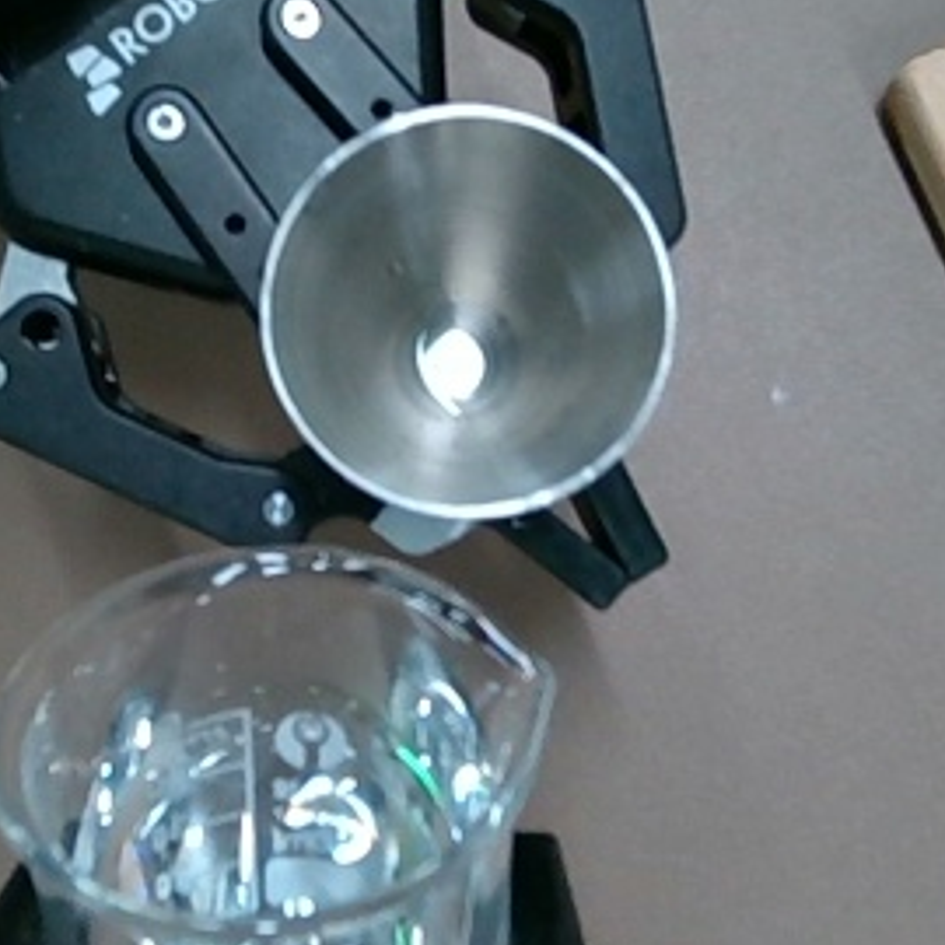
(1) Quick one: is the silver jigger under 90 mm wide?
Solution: Yes.
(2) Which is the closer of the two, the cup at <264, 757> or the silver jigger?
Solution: cup
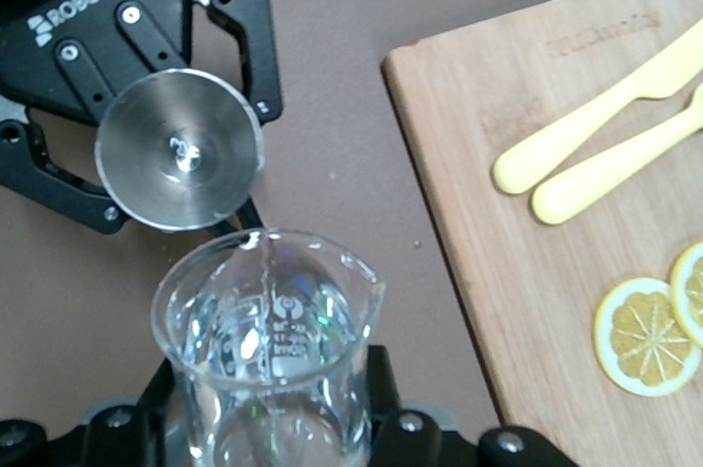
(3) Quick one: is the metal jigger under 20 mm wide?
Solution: No.
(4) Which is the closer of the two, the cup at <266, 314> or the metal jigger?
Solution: cup
